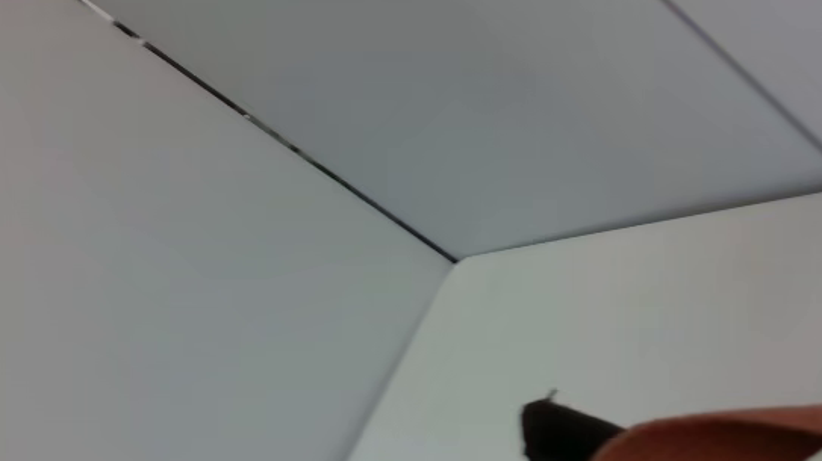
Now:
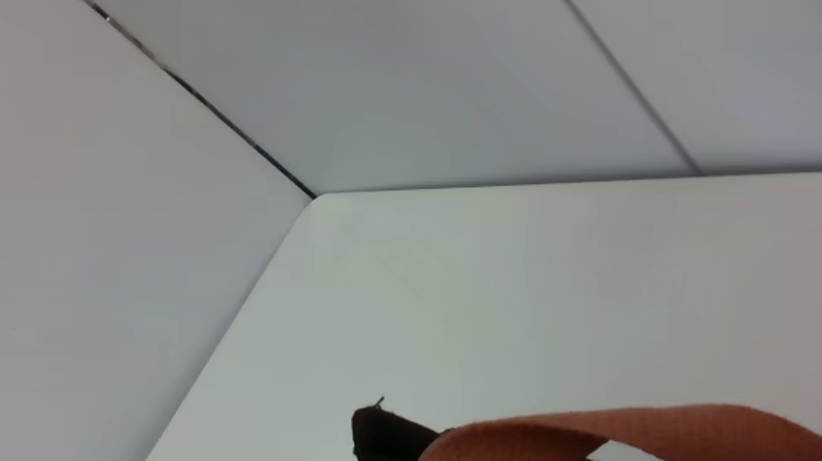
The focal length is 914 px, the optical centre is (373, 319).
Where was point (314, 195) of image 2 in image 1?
[456, 260]
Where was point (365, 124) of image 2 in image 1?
[494, 181]
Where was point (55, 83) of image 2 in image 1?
[200, 181]
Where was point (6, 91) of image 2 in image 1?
[156, 193]
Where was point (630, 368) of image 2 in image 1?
[802, 401]
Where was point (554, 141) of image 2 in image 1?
[692, 169]
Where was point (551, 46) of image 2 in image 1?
[671, 68]
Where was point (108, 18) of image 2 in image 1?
[244, 115]
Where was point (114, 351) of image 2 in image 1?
[271, 432]
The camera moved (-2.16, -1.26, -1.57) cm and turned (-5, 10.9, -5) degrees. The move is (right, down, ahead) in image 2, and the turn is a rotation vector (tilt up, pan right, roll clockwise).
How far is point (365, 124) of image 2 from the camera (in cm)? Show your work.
Same point in image 1: (494, 181)
Lens distortion: small
Corrected for the turn = (494, 181) rotated by (5, -10.9, 5) degrees = (335, 103)
Parallax in x = 335 − 365 = -30 px
Pixels from centre = 335 − 373 = -38 px
Depth = (focal length × move right − pixels from centre × move ahead) ÷ parallax = (914 × (-2.16) − (-38) × (-1.57)) ÷ (-30) = (-1974.24 − 59.66) ÷ (-30) = -2033.9 ÷ (-30) = 67.8 cm
